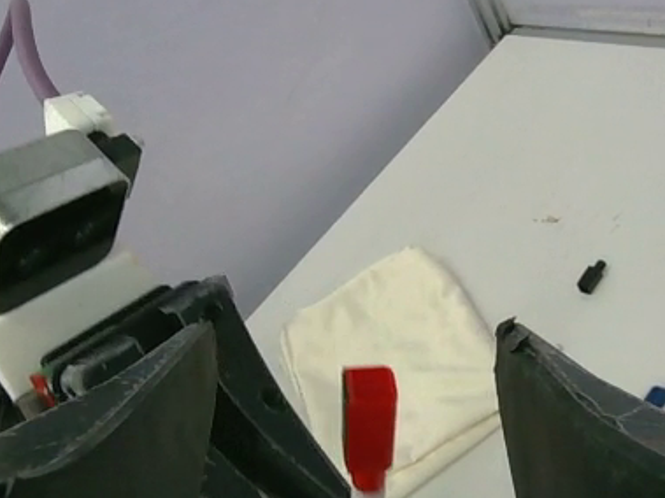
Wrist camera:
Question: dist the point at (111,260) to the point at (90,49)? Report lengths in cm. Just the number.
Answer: 55

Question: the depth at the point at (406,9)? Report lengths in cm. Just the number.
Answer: 90

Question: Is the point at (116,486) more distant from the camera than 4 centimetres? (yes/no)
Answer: yes

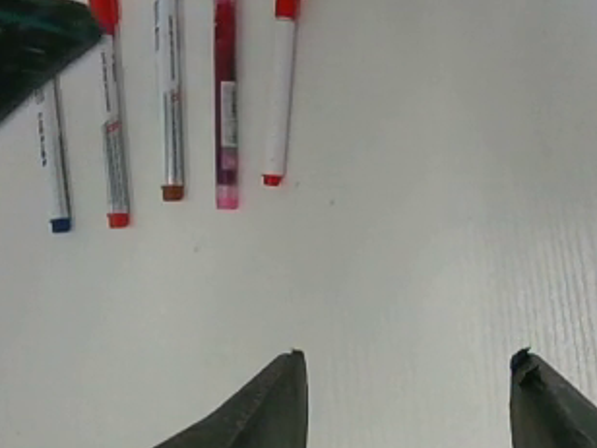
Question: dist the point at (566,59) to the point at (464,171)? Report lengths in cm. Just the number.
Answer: 6

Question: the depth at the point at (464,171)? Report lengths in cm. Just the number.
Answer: 29

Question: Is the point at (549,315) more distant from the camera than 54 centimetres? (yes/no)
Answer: no

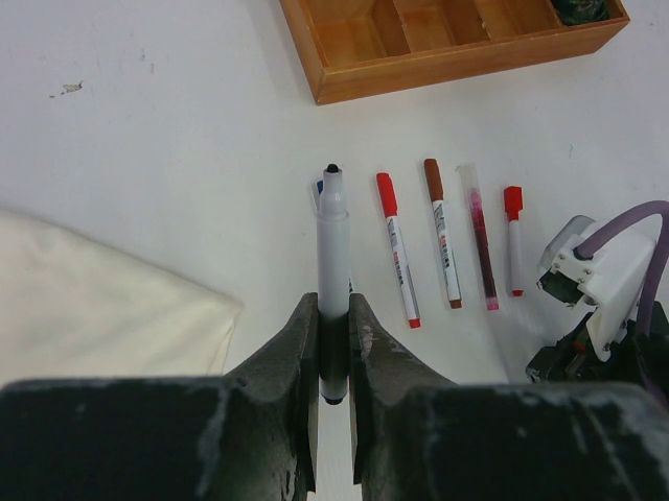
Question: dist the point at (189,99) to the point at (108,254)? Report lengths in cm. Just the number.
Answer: 15

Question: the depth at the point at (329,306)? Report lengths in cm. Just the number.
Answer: 12

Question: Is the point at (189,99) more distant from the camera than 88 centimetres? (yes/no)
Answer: no

